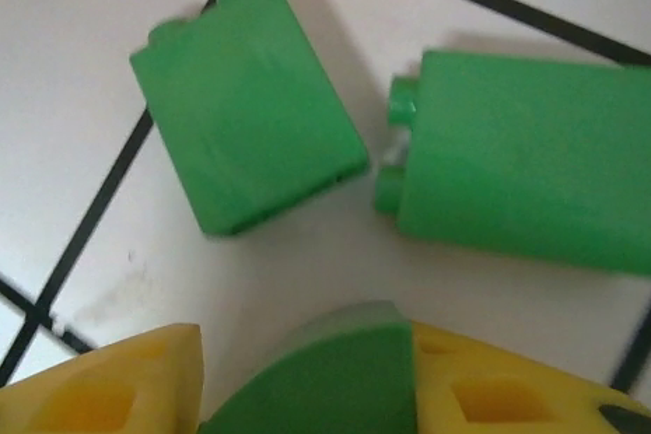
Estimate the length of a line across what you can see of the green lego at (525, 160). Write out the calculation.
Physical size ≈ 3.1 cm
Edges: (517, 254), (534, 60)
Size in pixels = √((534 − 517)² + (254 − 60)²) = 195 px
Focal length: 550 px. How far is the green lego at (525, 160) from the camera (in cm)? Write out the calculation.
Distance = focal length × physical size / size in pixels = 550 × 3.1 / 195 = 8.7 cm
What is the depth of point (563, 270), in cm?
9.5
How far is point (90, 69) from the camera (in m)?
0.123
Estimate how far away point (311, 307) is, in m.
0.104
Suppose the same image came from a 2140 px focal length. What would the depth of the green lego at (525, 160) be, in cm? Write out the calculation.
Distance = focal length × physical size / size in pixels = 2140 × 3.1 / 195 = 34.0 cm
